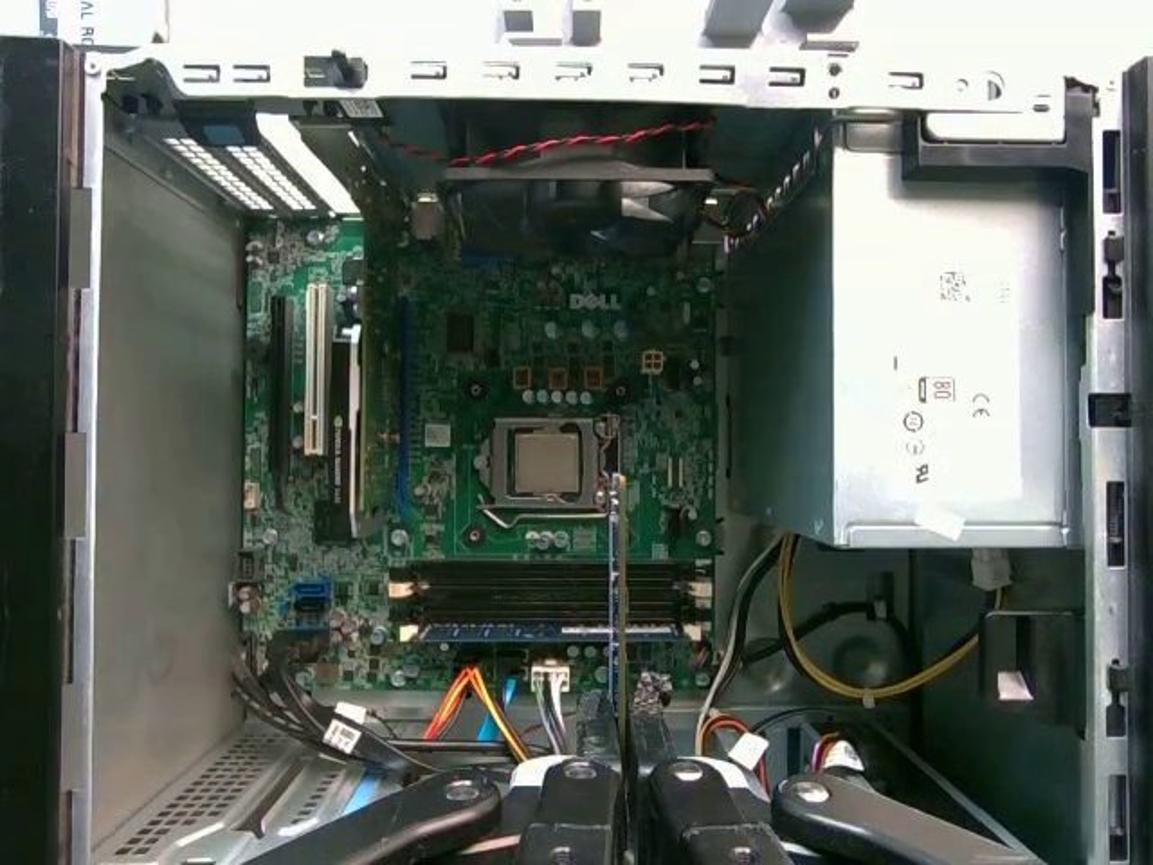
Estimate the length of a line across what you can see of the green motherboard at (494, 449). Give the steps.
Physical size ≈ 24.3 cm
Edges: (245, 440), (715, 458)
Size in pixels = √((715 - 245)² + (458 - 440)²) = 470 px
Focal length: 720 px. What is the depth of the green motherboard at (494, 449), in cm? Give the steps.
Depth = focal length · physical size / size in pixels = 720 · 24.3 / 470 = 37.2 cm
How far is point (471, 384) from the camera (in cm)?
36.9
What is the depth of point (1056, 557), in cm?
25.1
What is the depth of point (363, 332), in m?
0.299
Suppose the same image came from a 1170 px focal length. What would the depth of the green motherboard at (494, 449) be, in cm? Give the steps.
Depth = focal length · physical size / size in pixels = 1170 · 24.3 / 470 = 60.5 cm
